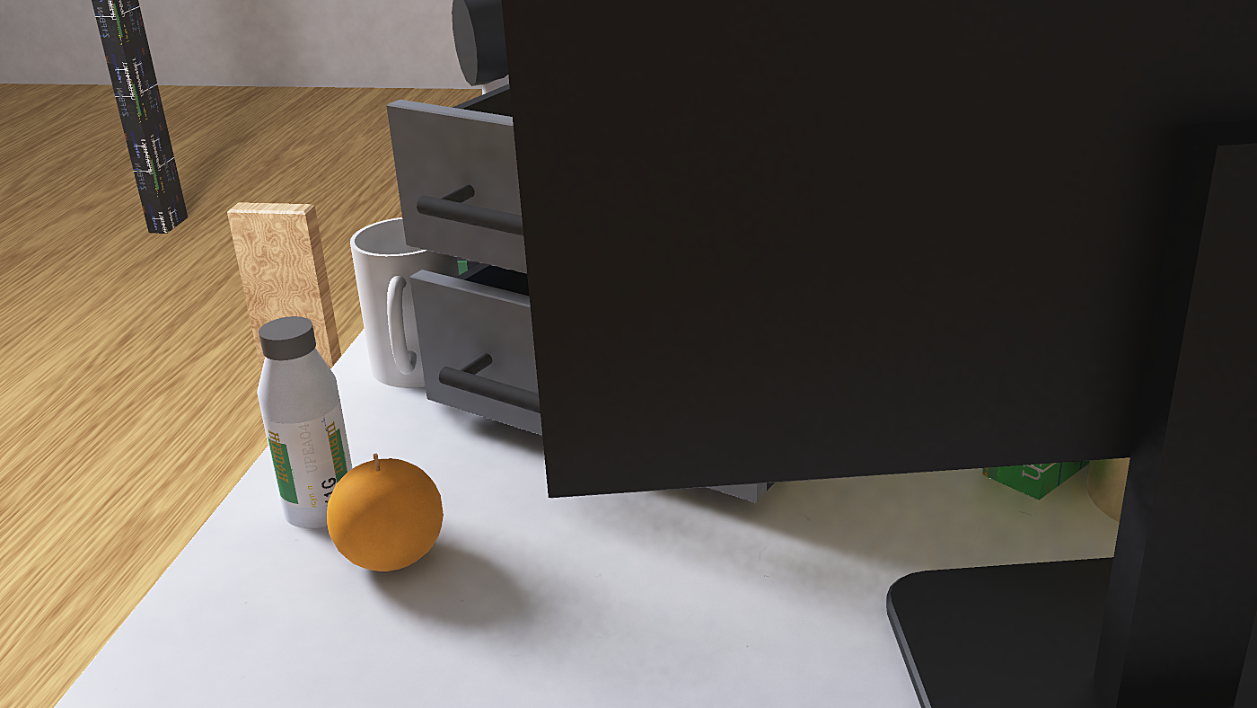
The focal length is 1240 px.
I need to know: is the bottle seen at (x=302, y=420) over 120 centimeters from the camera?
no
how far is the point at (x=1231, y=543) from the bottle seen at (x=302, y=420) in real life
Reply in plain English.
Around 48.0 centimeters.
Work out whether the point at (x=838, y=446) or the point at (x=1106, y=566) is the more distant one. Reply in plain English.
My answer is the point at (x=1106, y=566).
